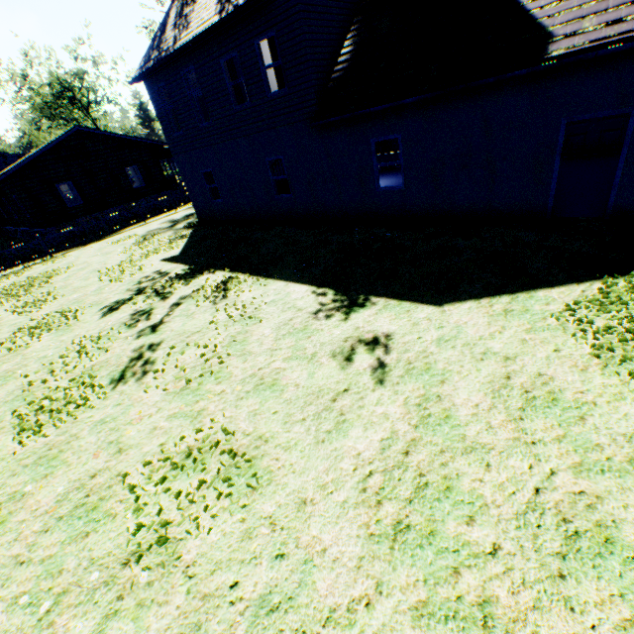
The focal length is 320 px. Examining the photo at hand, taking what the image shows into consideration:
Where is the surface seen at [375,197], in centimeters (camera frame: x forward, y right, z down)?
(1095, 204, -412)

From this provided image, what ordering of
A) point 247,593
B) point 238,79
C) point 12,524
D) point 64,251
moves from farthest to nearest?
1. point 64,251
2. point 238,79
3. point 12,524
4. point 247,593

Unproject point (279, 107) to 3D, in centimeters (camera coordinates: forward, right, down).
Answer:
(1143, -134, -755)

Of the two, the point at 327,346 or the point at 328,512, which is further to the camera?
the point at 327,346

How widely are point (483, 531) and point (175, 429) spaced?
13.2 ft

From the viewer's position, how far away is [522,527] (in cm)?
277

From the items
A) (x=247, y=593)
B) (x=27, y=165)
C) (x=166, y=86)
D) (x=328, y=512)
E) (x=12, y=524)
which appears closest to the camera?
(x=247, y=593)

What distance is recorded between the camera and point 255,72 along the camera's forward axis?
1131 cm

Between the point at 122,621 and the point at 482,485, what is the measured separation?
3.53 metres

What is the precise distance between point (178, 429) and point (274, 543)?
232 cm

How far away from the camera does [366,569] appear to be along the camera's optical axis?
2.76 meters

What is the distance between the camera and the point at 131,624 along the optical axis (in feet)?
9.11

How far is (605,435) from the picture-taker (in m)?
3.29

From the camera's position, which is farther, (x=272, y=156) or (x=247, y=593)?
(x=272, y=156)

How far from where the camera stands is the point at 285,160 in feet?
41.1

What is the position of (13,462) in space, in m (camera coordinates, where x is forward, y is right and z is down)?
(4.80, -4.60, 2.20)

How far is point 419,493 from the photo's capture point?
10.5ft

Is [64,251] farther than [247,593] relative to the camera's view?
Yes

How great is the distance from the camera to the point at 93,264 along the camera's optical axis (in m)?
14.9

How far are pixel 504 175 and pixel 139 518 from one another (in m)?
10.4

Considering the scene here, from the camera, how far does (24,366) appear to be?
7453 millimetres

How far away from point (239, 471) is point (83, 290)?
36.8 feet

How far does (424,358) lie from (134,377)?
529 cm
